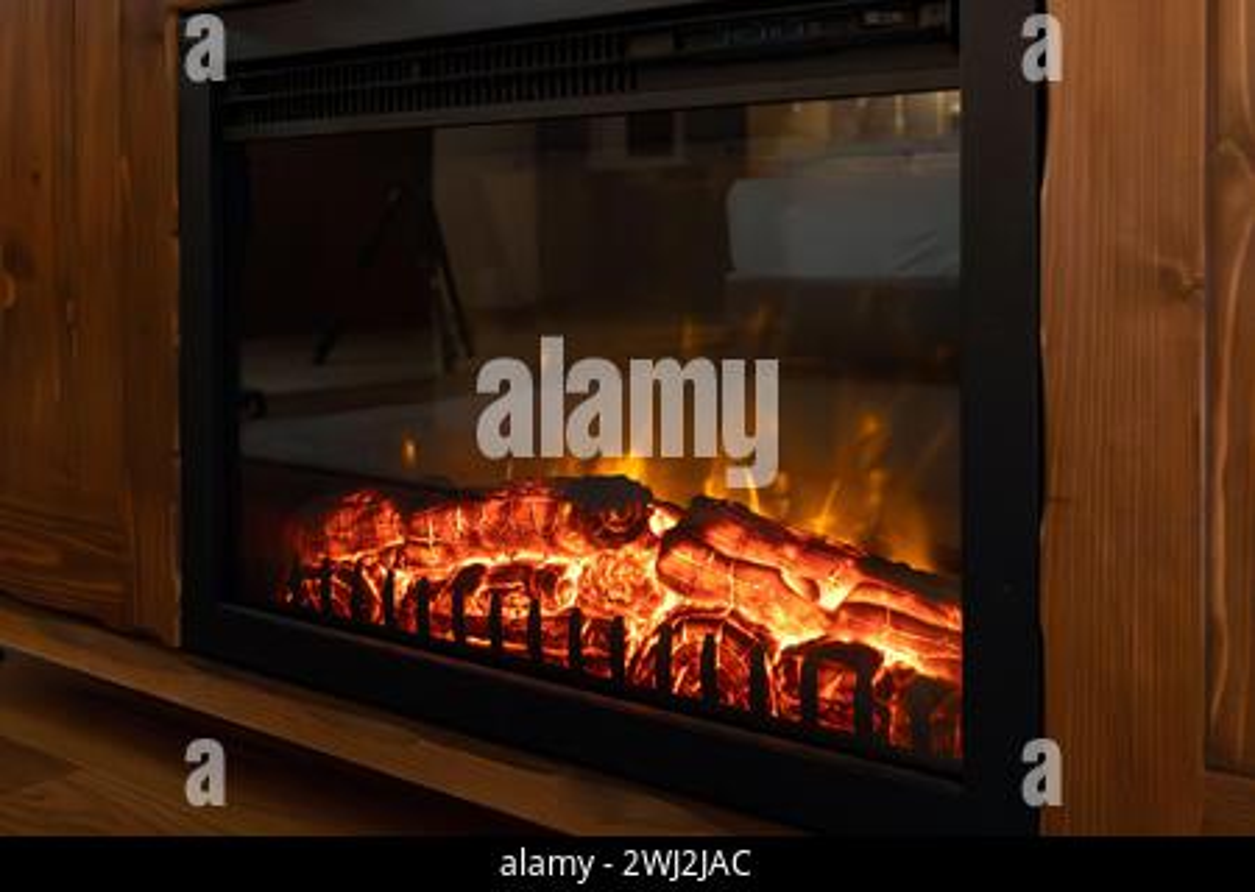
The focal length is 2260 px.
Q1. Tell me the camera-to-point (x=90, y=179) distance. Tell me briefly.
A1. Somewhere near 1.69 metres.

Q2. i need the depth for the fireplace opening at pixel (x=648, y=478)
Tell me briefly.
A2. About 1.45 metres.

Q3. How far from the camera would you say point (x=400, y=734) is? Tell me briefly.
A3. It's about 1.48 metres away.

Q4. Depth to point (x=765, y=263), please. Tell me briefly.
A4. It's 1.40 metres away.

